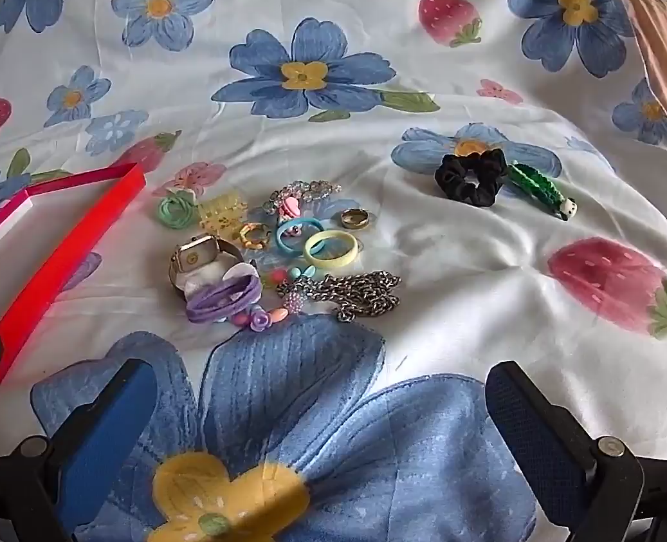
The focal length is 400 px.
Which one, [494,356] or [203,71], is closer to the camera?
[494,356]

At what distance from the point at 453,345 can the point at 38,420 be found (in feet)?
0.769

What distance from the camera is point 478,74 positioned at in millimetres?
571

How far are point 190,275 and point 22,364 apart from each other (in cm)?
14.3

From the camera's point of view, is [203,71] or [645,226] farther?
[203,71]

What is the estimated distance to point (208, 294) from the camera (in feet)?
0.773

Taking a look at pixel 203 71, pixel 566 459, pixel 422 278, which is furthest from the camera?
pixel 203 71

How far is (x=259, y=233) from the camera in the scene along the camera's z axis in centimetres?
31.4

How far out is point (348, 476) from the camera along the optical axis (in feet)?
0.517

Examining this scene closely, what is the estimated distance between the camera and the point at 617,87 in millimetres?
472

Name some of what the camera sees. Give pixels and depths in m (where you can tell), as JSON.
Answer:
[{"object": "green clip", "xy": [541, 189], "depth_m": 0.316}, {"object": "shallow red box", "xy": [65, 257], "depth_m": 0.275}, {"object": "watch", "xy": [199, 257], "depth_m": 0.284}, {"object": "silver chain", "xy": [356, 291]}, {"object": "yellow ring band", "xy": [332, 249]}, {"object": "black scrunchie", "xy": [470, 176], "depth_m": 0.336}]

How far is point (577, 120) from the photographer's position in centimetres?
52.9

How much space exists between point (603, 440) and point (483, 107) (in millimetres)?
533

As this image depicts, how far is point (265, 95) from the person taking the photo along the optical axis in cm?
55.2

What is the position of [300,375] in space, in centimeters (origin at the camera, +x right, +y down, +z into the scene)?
(-1.7, 5.4, 20.0)

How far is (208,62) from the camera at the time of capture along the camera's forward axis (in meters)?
0.582

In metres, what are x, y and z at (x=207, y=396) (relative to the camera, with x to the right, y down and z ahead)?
(-0.063, 0.064, 0.187)

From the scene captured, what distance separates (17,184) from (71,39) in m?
0.301
